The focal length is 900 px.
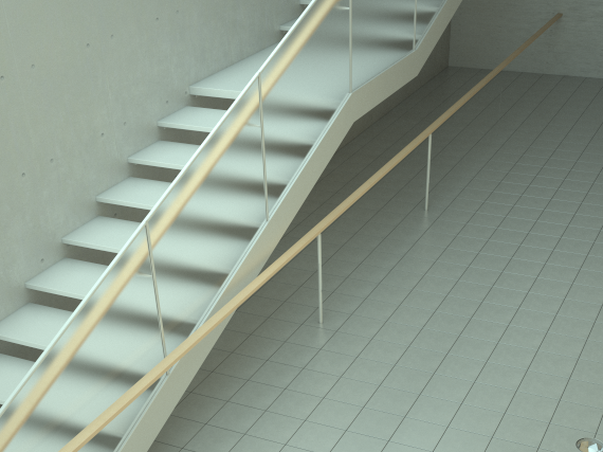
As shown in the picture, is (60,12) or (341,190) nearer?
(60,12)

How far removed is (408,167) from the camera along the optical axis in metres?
11.2

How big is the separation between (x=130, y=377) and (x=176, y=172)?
3.38 metres

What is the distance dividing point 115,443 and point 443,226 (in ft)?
16.8

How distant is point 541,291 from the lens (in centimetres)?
812

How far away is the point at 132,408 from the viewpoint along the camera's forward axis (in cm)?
545

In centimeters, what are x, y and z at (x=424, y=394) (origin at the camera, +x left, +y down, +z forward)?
(-92, 124, 663)

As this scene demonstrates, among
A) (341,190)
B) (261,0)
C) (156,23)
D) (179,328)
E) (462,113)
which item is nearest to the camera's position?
(179,328)

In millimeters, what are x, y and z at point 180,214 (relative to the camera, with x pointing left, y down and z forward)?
(745, -54, 5717)

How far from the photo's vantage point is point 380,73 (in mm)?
8425

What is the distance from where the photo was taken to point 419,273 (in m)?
8.53

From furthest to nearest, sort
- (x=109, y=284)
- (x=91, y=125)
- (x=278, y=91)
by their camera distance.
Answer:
(x=91, y=125) → (x=278, y=91) → (x=109, y=284)

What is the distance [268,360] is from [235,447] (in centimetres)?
119

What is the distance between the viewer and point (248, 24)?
9.38 m

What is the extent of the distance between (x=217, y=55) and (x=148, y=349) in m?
4.06

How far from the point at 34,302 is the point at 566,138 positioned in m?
7.58

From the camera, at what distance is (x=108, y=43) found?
24.4 feet

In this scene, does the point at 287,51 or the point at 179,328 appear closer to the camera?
the point at 179,328

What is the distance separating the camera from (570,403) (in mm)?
6454

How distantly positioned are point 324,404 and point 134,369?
1.69 meters

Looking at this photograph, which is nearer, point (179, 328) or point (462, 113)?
point (179, 328)

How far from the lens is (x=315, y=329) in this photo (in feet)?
25.0

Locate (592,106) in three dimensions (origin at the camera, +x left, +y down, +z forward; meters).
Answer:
(-4.01, -1.56, 13.17)
